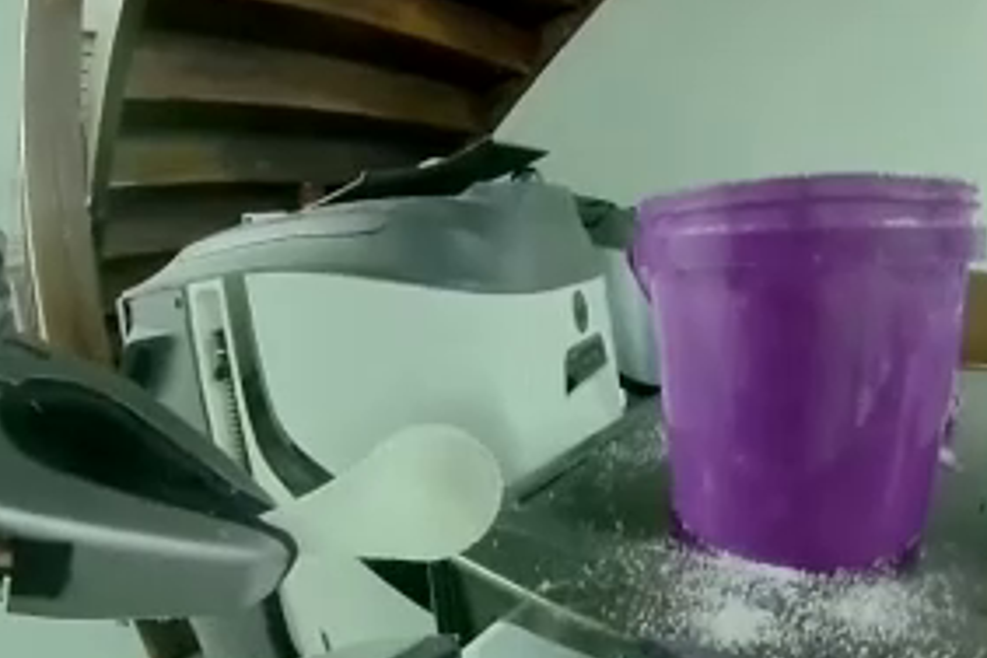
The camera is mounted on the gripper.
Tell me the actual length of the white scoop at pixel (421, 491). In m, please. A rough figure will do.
0.06
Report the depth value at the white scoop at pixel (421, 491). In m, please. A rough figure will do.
0.17
